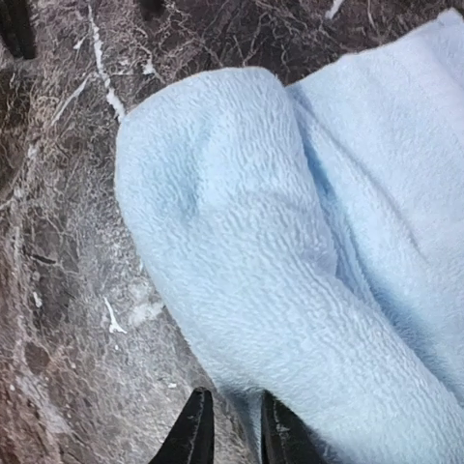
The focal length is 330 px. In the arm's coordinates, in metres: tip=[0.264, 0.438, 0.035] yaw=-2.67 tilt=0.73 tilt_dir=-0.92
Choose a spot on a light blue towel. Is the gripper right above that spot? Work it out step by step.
Light blue towel: pixel (343, 229)
Where the gripper would land: (247, 387)
Gap right in the picture ≈ 0.034 m
Gap up in the picture ≈ 0.052 m
Picture right, in the arm's axes = (cos(yaw), sin(yaw)) = (cos(-2.67), sin(-2.67)) = (-0.891, -0.454)
Picture up, in the arm's axes = (-sin(yaw), cos(yaw)) = (0.454, -0.891)
Move = gap right × picture right + gap up × picture up = 0.034 × (-0.891, -0.454) + 0.052 × (0.454, -0.891) = (-0.007, -0.062) m
New position = tip + move = (0.264, 0.438) + (-0.007, -0.062) = (0.257, 0.376) m
Distance to move = √((-0.007)² + (-0.062)²) = 0.062 m
Lined up (within 0.02 m)? 0.062 ≥ 0.02, so no
